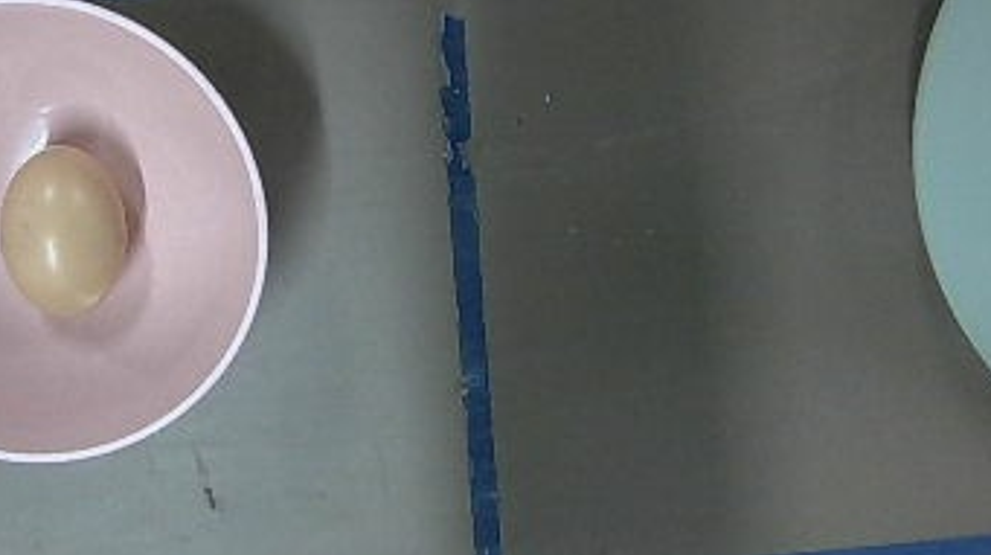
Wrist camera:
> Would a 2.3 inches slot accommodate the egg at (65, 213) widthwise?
Yes
